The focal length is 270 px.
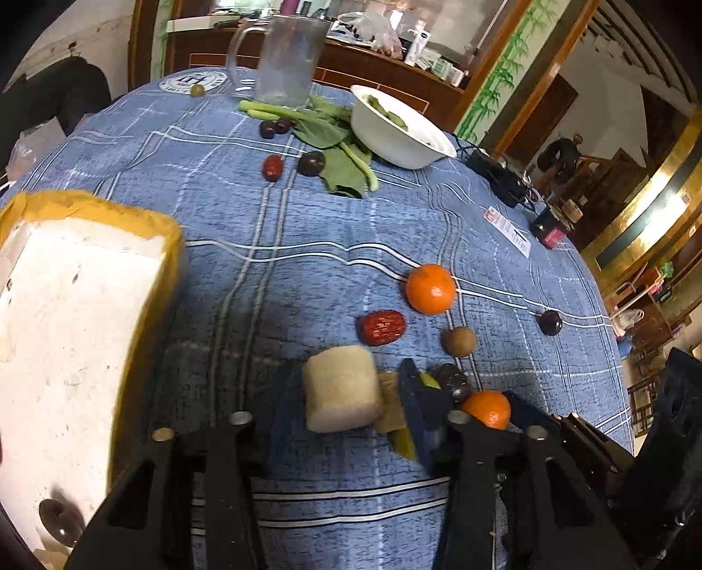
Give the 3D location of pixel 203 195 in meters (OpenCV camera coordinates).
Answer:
(-0.113, -0.078, 0.177)

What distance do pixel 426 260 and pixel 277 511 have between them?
202 mm

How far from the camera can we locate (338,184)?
0.232 m

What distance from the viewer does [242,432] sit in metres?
0.067

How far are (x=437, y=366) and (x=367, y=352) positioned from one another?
0.067m

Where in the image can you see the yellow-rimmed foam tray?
(88, 307)

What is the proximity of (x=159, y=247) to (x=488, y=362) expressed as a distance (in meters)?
0.237

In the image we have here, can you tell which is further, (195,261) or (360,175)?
(360,175)

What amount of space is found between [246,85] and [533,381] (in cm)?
48.1

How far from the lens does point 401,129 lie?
22.6 cm

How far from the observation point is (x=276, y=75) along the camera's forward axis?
24.9 cm

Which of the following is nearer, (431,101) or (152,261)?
(152,261)

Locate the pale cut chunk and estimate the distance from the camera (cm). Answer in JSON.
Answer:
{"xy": [340, 388], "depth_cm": 11.0}

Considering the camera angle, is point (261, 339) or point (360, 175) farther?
point (360, 175)

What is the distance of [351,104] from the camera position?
0.369 m

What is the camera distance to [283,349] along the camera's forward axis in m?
0.134

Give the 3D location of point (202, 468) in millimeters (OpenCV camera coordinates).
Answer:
(-45, 53, 60)

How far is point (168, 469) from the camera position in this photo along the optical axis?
4.8cm

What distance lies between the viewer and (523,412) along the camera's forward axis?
0.140 metres
